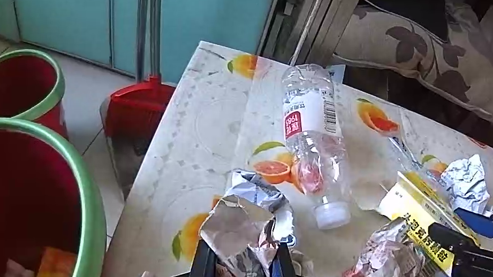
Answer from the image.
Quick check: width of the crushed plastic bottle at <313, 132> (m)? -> 0.056
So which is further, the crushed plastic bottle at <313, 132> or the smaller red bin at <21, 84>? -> smaller red bin
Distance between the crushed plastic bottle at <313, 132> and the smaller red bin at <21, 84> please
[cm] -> 73.6
